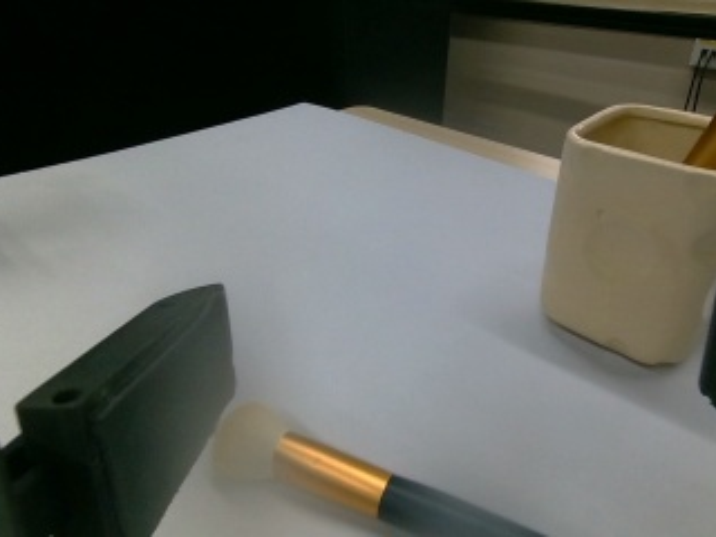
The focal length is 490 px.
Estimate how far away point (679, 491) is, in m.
0.19
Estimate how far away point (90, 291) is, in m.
0.30
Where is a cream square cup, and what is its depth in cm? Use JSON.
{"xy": [647, 211], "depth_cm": 20.5}
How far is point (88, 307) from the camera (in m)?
0.29
